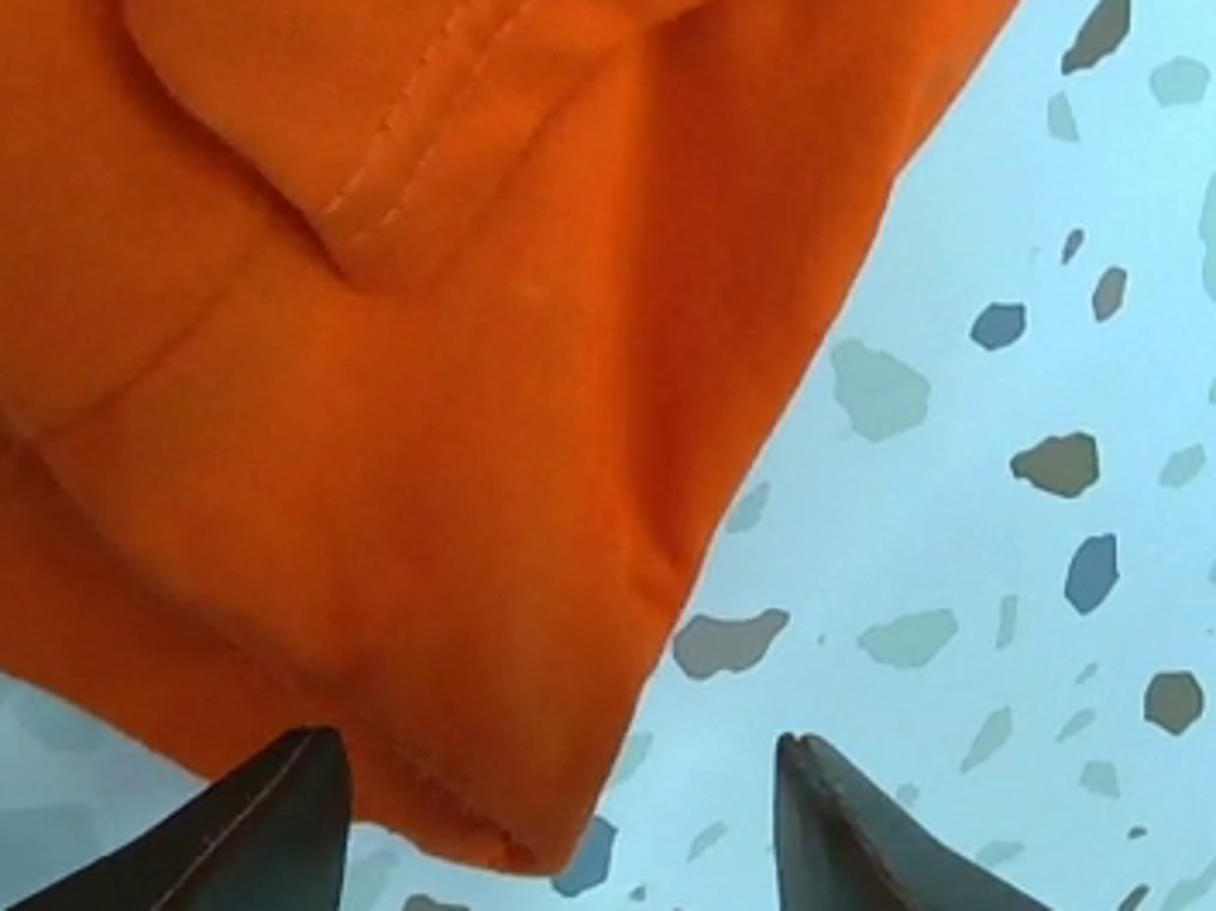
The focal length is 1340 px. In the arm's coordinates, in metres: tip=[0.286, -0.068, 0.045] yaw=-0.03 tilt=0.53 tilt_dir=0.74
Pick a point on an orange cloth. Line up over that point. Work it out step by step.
Orange cloth: at (200, 207)
Spot straight below the gripper: (534, 724)
Gap right in the image: about -0.028 m
Gap up in the image: about 0.061 m
Image right, in the arm's axes = (cos(yaw), sin(yaw)) = (cos(-0.03), sin(-0.03)) = (1.000, -0.030)
Image up, in the arm's axes = (-sin(yaw), cos(yaw)) = (0.030, 1.000)
Move = gap right * image right + gap up * image up = -0.028 * (1.000, -0.030) + 0.061 * (0.030, 1.000) = (-0.026, 0.062) m
Target = tip + move = (0.286, -0.068) + (-0.026, 0.062) = (0.260, -0.006) m
Length of the move = sqrt((-0.026)^2 + 0.062^2) = 0.067 m
Lined up already (within 0.02 m)? 0.067 >= 0.02, so no
